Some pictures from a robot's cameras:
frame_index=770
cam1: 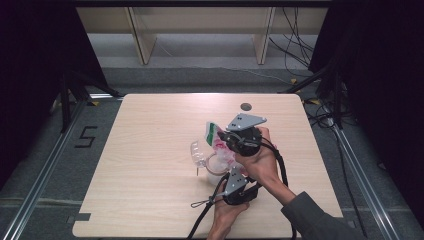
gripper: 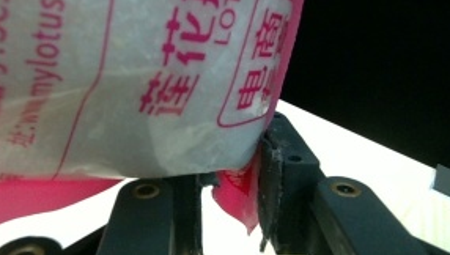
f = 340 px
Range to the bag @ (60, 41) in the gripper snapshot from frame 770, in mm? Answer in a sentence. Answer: It's 48 millimetres away.
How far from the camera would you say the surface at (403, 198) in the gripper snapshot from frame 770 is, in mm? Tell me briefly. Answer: About 249 millimetres.
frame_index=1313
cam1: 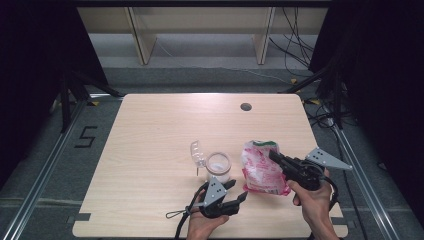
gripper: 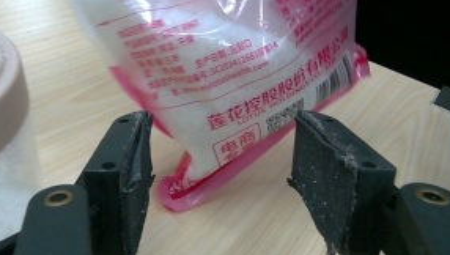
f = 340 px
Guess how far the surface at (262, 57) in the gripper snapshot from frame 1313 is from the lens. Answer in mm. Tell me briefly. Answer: 157 millimetres from the camera.
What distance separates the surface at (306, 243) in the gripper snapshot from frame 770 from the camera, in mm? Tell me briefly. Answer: Close to 82 millimetres.
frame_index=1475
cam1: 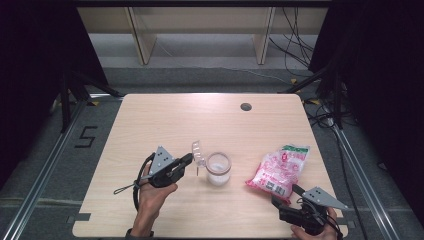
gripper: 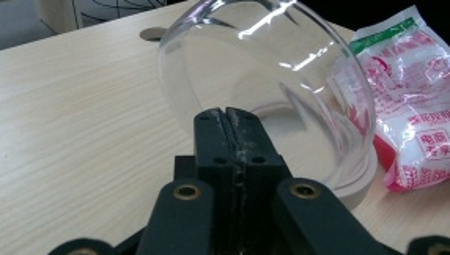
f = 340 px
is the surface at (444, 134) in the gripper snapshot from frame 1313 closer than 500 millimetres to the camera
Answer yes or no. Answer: yes
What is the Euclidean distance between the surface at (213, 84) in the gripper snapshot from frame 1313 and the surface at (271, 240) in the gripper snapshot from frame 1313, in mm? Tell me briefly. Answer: Around 87 millimetres, point to point.
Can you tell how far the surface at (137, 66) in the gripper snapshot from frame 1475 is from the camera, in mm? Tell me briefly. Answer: 411 millimetres.
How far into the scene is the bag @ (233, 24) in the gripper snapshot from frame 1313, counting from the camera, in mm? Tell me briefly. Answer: 151 millimetres.
